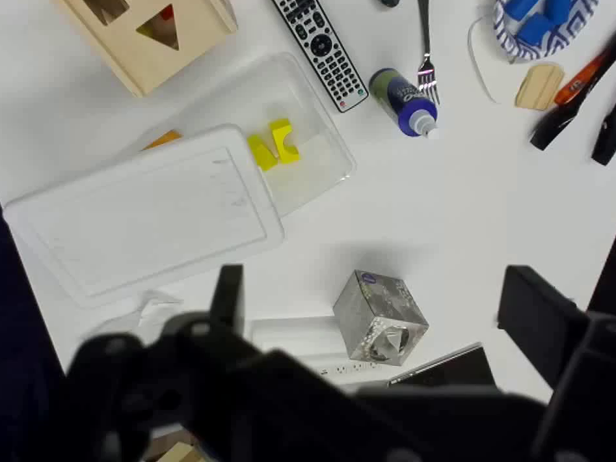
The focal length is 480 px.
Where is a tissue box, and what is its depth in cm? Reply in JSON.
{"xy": [382, 315], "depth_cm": 82.3}
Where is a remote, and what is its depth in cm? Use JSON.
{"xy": [322, 48], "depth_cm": 66.0}
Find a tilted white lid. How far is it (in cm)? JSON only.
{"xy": [148, 215], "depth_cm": 65.5}
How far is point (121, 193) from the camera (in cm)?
63.1
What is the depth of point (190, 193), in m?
0.643
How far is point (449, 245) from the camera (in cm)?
93.3
